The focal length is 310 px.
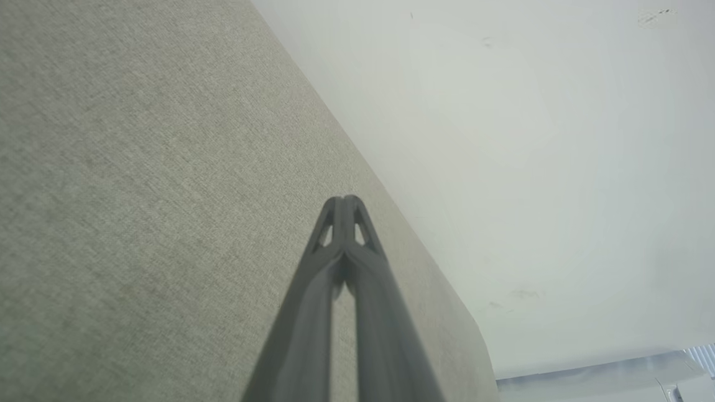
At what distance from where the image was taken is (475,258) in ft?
2.763

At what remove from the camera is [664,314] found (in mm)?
877

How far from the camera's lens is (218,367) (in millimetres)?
165

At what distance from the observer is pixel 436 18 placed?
511 mm

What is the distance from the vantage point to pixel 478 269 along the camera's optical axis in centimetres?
86.8

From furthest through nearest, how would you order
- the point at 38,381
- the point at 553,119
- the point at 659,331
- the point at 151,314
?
the point at 659,331, the point at 553,119, the point at 151,314, the point at 38,381

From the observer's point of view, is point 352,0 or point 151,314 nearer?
point 151,314

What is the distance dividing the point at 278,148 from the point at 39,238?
0.547 feet

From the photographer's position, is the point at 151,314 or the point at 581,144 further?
the point at 581,144

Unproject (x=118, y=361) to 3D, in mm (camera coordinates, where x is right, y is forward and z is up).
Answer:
(-103, 131, -70)

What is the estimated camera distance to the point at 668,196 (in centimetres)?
64.5

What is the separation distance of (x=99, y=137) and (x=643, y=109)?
0.792m

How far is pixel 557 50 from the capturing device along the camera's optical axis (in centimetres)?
51.1

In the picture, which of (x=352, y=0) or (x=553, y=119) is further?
(x=553, y=119)

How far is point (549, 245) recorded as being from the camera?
2.551ft

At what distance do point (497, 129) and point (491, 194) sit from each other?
0.537ft

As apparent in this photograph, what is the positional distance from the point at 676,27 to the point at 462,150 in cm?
40.0

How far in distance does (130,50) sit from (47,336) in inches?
6.22

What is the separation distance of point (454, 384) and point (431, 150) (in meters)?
0.442

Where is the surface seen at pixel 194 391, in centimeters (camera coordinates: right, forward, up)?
(-8.1, 15.2, -9.4)

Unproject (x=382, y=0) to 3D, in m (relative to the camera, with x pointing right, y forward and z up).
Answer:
(0.043, 0.507, 0.349)

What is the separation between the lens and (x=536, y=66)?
1.748 ft

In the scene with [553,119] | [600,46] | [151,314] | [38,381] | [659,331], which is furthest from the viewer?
[659,331]
